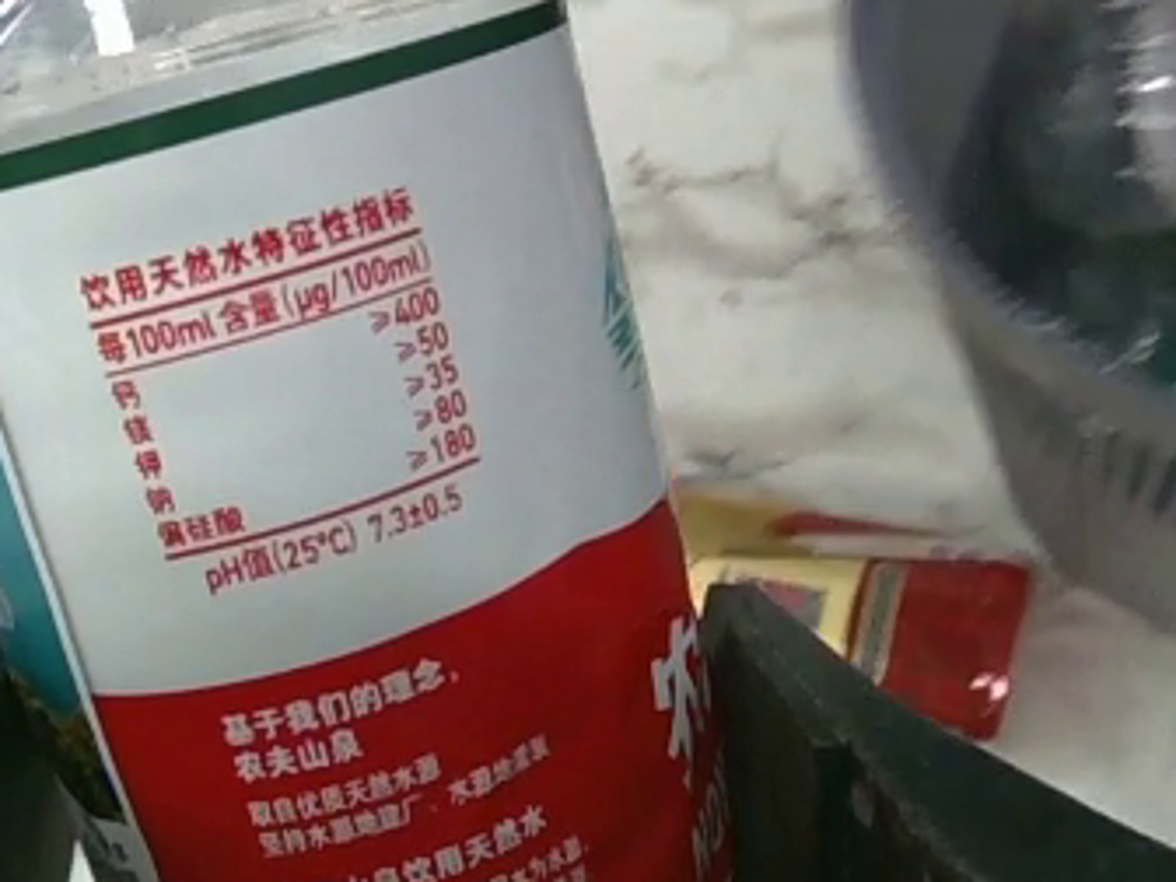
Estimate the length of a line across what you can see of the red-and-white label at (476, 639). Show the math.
True size ≈ 4.6 cm
Edges: (107, 757), (684, 573)
Size in the image = √((684 − 107)² + (757 − 573)²) = 606 px
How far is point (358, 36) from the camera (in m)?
0.098
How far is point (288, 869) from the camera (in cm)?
10.7
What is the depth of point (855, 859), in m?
0.089
